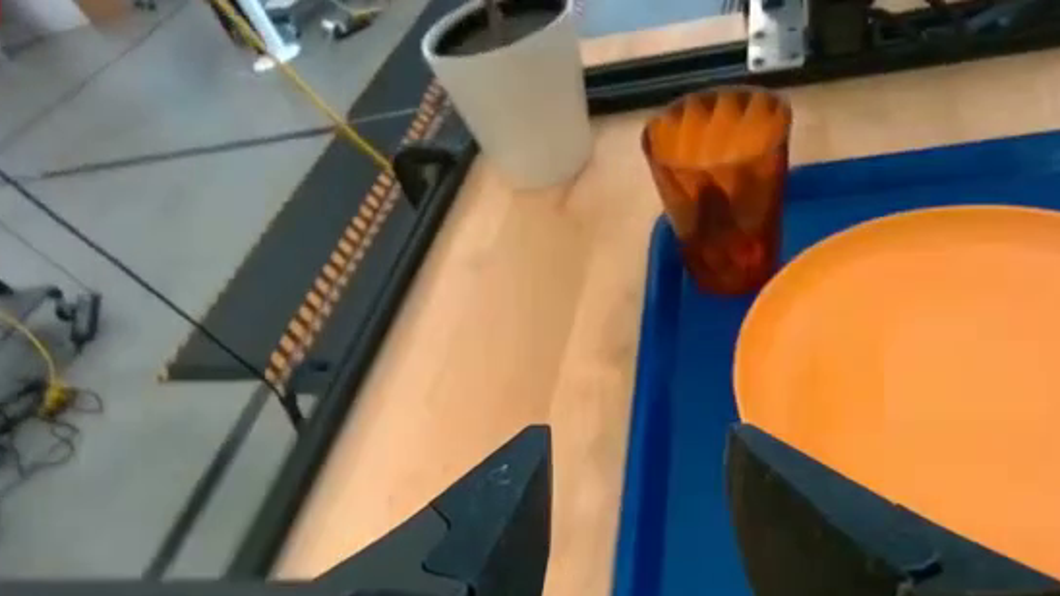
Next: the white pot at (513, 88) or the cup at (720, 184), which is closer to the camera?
the cup
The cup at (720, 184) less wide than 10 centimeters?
yes
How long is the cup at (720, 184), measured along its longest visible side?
132 millimeters
